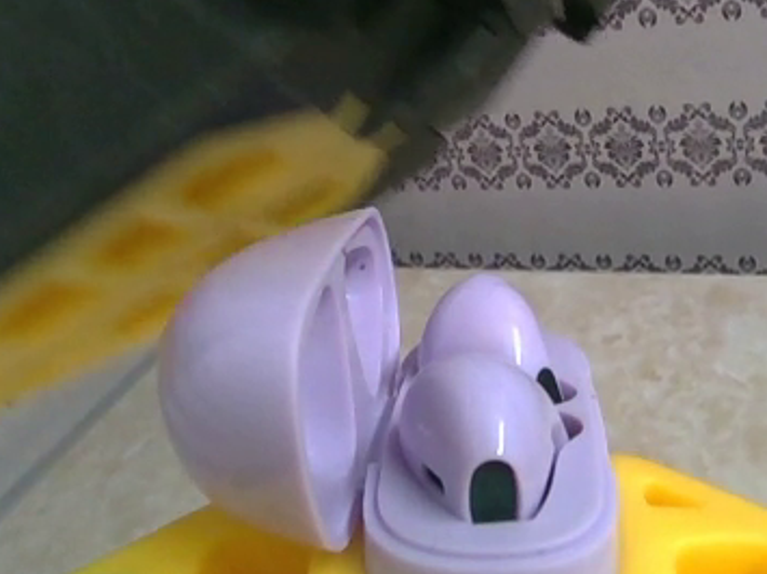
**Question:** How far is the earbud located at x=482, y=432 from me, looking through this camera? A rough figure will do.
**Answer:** Depth: 7 centimetres.

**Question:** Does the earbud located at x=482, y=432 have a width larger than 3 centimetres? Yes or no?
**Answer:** no

